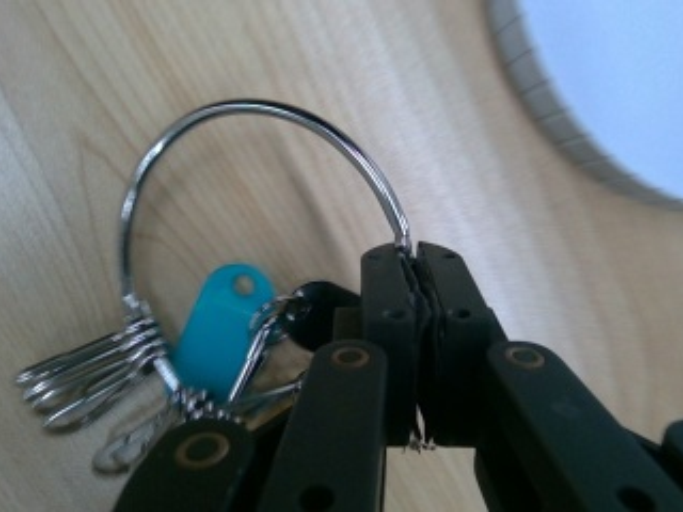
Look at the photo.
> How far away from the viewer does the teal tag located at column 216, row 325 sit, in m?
Approximately 0.135 m.
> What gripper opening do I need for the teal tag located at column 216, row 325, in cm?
Approximately 1.9 cm.
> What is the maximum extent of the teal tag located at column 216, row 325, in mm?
Approximately 39 mm.
